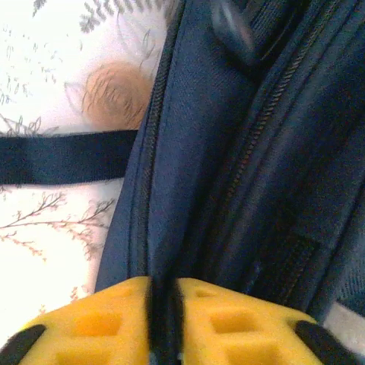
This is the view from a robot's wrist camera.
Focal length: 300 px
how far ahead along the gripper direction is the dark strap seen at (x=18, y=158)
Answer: Around 2.4 in
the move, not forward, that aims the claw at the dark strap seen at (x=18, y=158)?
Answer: Left by 2.8 in, up by 0.8 in
